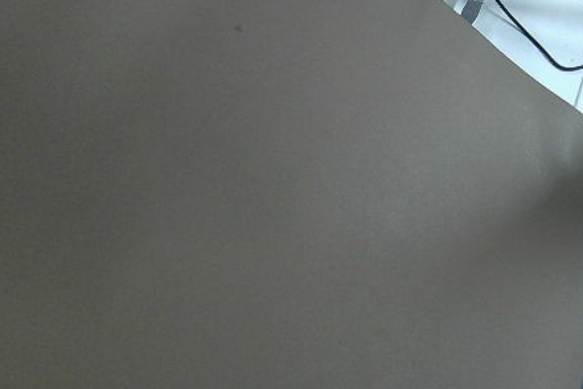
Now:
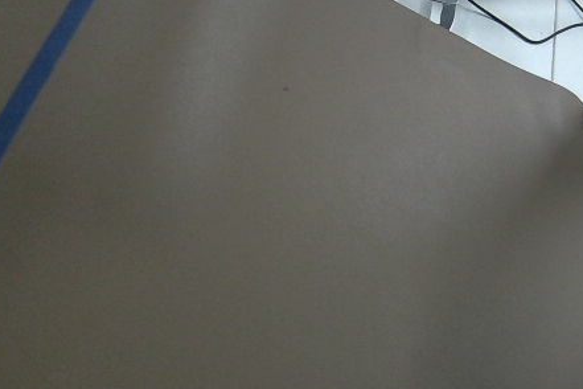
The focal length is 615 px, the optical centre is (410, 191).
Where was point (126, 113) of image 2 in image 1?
[17, 3]
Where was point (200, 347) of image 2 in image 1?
[20, 317]
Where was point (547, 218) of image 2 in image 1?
[527, 259]
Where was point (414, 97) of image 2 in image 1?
[398, 79]
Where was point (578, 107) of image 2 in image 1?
out of view
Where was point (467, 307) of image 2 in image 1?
[398, 344]
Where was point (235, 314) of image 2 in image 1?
[84, 285]
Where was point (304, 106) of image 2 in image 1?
[256, 54]
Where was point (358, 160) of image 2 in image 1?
[307, 135]
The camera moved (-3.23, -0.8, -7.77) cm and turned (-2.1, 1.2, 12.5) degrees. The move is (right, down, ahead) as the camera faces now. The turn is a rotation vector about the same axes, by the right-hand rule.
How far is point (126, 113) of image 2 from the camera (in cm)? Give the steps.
Same point in image 1: (17, 3)
Lens distortion: small
Corrected for the turn = (17, 3) rotated by (2.1, -1.2, -12.5) degrees = (-40, 69)
Parallax in x = -40 - 126 = -166 px
Pixels from centre = -40 - 410 = -450 px
Depth = (focal length * move right - pixels from centre * move ahead) / parallax = (615 * (-3.23) - (-450) * (-7.77)) / (-166) = (-1986.45 - 3496.5) / (-166) = -5482.95 / (-166) = 33.0 cm
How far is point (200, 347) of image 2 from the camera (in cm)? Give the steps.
Same point in image 1: (20, 317)
Lens distortion: small
Corrected for the turn = (20, 317) rotated by (2.1, -1.2, -12.5) degrees = (40, 378)
Parallax in x = 40 - 200 = -160 px
Pixels from centre = 40 - 410 = -370 px
Depth = (focal length * move right - pixels from centre * move ahead) / parallax = (615 * (-3.23) - (-370) * (-7.77)) / (-160) = (-1986.45 - 2874.9) / (-160) = -4861.35 / (-160) = 30.4 cm
